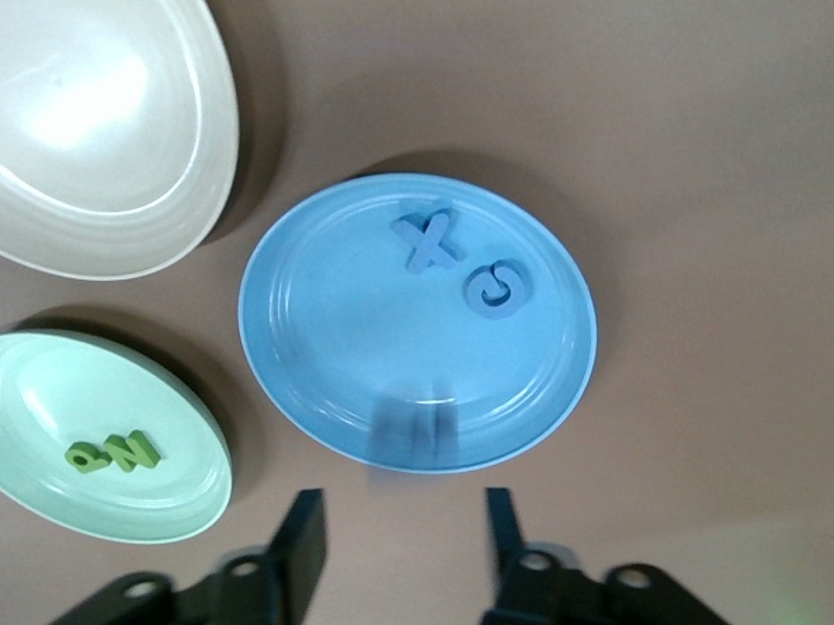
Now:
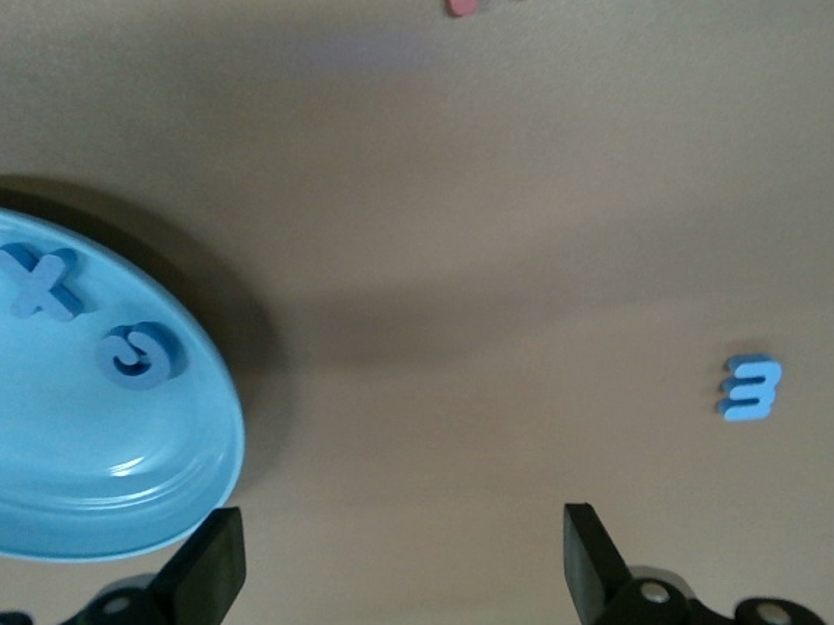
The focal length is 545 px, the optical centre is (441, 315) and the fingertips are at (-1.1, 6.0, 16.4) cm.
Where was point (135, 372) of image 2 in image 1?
[498, 303]
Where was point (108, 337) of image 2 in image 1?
[478, 275]
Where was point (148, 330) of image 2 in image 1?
[506, 264]
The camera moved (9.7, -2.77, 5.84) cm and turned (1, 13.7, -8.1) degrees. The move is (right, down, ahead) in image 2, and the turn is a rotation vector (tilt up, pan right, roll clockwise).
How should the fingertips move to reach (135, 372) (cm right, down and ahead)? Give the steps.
In image 1: (498, 303)
Lens distortion: small
Corrected for the turn = (498, 303) rotated by (-1, -13.7, 8.1) degrees = (368, 311)
Parallax in x = 368 − 135 = 233 px
Pixels from centre = 368 − 441 = -73 px
Depth = (focal length × move right − pixels from centre × move ahead) / parallax = (545 × 9.7 − (-73) × 5.84) / 233 = (5286.5 − (-426.32)) / 233 = 5712.82 / 233 = 24.5 cm
Right of the camera = (x − centre x) × depth / focal length = (135 − 441) × 24.5 / 545 = -13.8 cm
Down from the camera = (y − centre y) × depth / focal length = (372 − 315) × 24.5 / 545 = 2.6 cm
From the fingertips = (right, down, depth) − fingertips = (-13.8, 2.6, 24.5) − (-1.1, 6.0, 16.4) = (-12.7, -3.4, 8.1) cm
Between the fingers? no
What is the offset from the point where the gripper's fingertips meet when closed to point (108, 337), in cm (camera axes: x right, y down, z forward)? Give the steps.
In image 1: (478, 275)
Lens distortion: small
Corrected for the turn = (478, 275) rotated by (-1, -13.7, 8.1) degrees = (352, 281)
Parallax in x = 352 − 108 = 244 px
Pixels from centre = 352 − 441 = -89 px
Depth = (focal length × move right − pixels from centre × move ahead) / parallax = (545 × 9.7 − (-89) × 5.84) / 244 = (5286.5 − (-519.76)) / 244 = 5806.26 / 244 = 23.8 cm
Right of the camera ≈ -14.7 cm
Down from the camera ≈ 1.0 cm
From the fingertips = (right, down, depth) − fingertips = (-14.7, 1.0, 23.8) − (-1.1, 6.0, 16.4) = (-13.6, -5.0, 7.4) cm
Between the fingers? no
